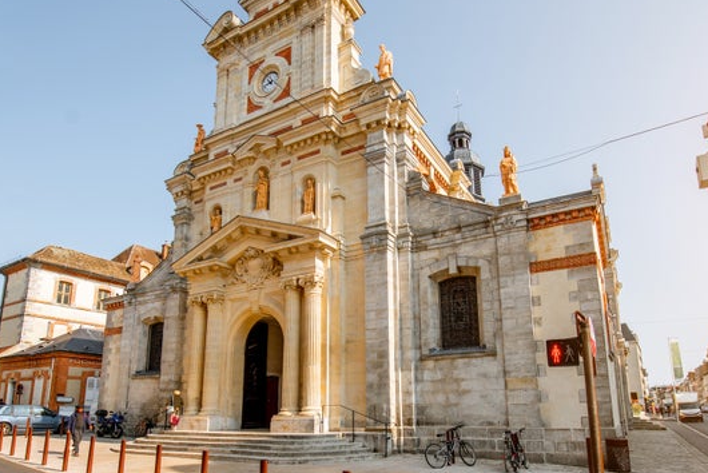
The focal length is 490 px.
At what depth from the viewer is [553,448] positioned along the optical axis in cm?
1303

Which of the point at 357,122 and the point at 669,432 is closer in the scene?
the point at 357,122

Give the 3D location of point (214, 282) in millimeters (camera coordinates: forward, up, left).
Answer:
(18827, -1802, 5408)

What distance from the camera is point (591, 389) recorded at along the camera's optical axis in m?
4.88

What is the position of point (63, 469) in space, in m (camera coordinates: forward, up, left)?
(11.17, -5.56, 6.93)

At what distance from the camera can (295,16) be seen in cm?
2214

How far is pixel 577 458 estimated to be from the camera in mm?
12702

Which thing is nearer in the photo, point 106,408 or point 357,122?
point 357,122

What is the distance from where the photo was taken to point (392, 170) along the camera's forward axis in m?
18.2

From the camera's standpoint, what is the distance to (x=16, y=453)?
14756mm

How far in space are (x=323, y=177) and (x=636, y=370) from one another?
47.1 meters

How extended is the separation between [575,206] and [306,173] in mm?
9766

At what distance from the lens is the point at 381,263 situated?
16.7m

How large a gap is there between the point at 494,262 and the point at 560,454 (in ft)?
18.9

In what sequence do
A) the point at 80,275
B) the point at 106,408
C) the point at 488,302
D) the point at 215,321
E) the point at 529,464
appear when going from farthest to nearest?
the point at 80,275 > the point at 106,408 > the point at 215,321 > the point at 488,302 > the point at 529,464

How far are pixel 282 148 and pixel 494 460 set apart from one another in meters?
13.8

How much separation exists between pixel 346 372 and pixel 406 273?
3978 mm

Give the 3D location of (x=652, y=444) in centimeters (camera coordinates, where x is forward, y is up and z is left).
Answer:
(1932, -831, -1192)

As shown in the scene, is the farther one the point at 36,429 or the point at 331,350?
the point at 36,429

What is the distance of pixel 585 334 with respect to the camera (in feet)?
16.5

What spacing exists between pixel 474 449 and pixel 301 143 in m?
12.7

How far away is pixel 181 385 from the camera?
20.0 metres

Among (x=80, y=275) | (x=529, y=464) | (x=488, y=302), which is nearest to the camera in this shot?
(x=529, y=464)
